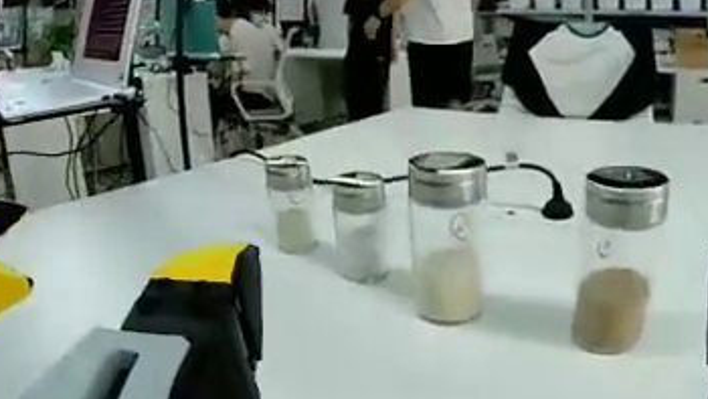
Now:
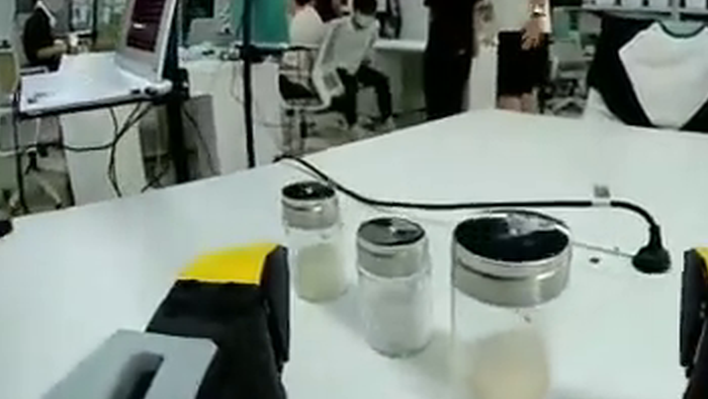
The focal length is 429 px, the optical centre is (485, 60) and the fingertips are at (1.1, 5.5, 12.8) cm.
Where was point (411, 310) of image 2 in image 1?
[374, 244]
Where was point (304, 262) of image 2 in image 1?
[282, 223]
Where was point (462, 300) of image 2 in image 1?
[416, 224]
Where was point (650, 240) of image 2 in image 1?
[553, 194]
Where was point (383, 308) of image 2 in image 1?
[352, 241]
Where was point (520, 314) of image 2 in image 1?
[460, 238]
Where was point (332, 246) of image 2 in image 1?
[304, 210]
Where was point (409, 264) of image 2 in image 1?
[372, 202]
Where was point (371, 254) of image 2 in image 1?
[343, 196]
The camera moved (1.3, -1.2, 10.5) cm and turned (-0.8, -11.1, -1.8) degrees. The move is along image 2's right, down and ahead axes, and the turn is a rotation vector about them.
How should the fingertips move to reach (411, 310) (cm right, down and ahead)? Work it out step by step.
Same point in image 1: (374, 244)
Lens distortion: too large to triangulate
Estimated depth ≈ 22.8 cm
Right of the camera ≈ -4.5 cm
Down from the camera ≈ 15.4 cm
From the fingertips = (right, down, depth) − fingertips = (-4.5, 15.4, 22.8) − (1.1, 5.5, 12.8) = (-5.6, 9.9, 10.0) cm
If I closed now, would that point be between the fingertips? no
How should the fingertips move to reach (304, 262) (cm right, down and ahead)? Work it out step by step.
Same point in image 1: (282, 223)
Lens distortion: too large to triangulate
Estimated depth ≈ 27.4 cm
Right of the camera ≈ -13.5 cm
Down from the camera ≈ 15.1 cm
From the fingertips = (right, down, depth) − fingertips = (-13.5, 15.1, 27.4) − (1.1, 5.5, 12.8) = (-14.6, 9.6, 14.6) cm
If I closed now, would that point be between the fingertips? no
